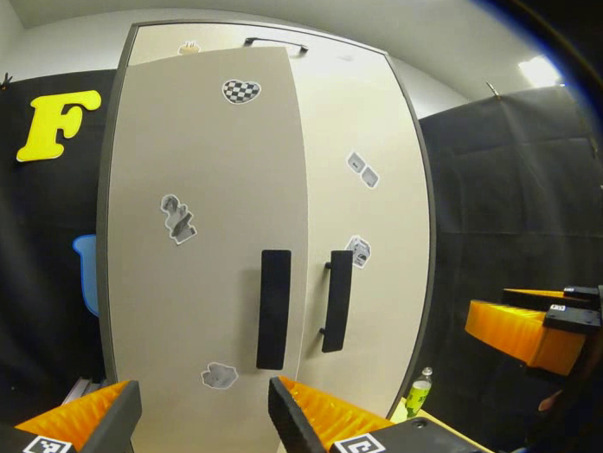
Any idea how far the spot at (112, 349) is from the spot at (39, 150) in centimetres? 82.2
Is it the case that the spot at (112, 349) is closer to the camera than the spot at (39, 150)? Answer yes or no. Yes
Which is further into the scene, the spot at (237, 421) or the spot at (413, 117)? spot at (413, 117)
